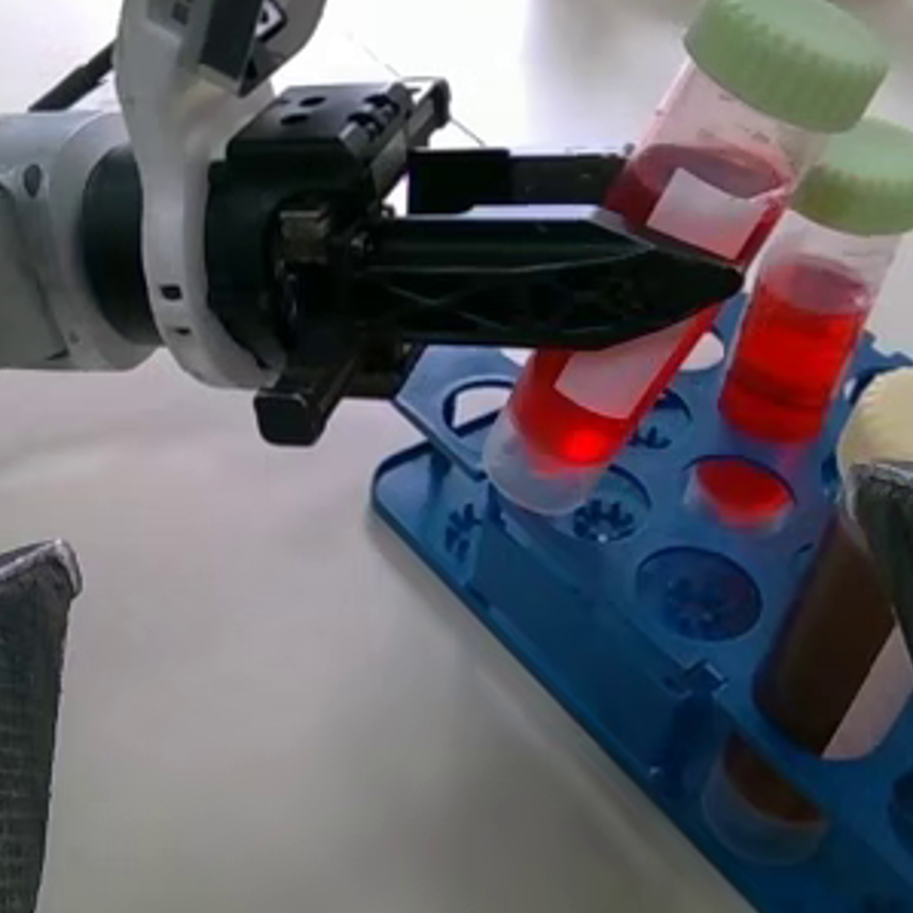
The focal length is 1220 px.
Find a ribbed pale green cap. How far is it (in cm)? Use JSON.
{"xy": [798, 59], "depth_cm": 20.4}
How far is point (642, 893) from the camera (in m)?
0.256
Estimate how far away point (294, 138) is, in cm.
22.9
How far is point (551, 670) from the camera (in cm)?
28.7
